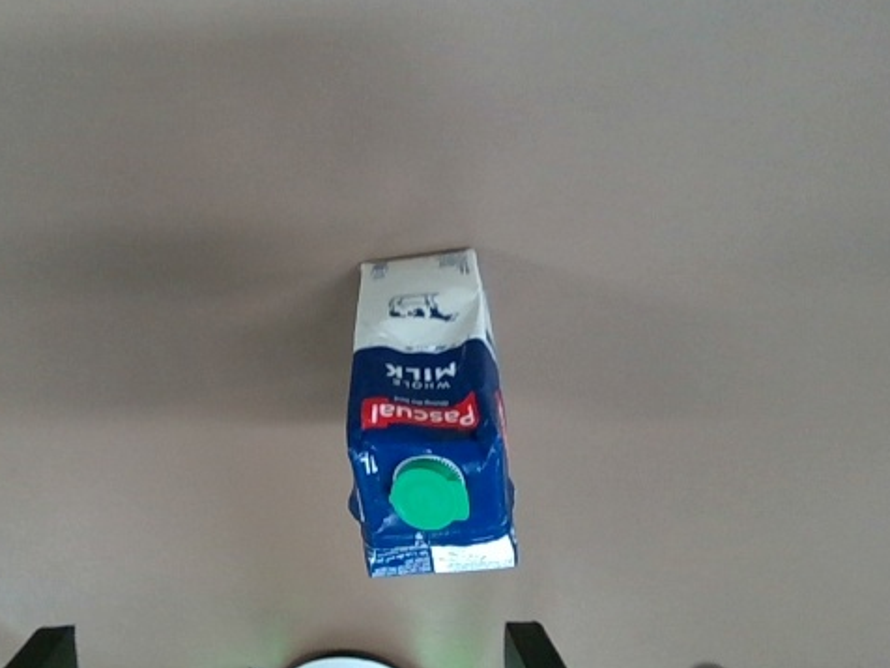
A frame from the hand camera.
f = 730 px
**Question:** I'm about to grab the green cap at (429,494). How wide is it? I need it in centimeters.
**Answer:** 3.4cm

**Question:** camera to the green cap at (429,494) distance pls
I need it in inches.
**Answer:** 12.4in

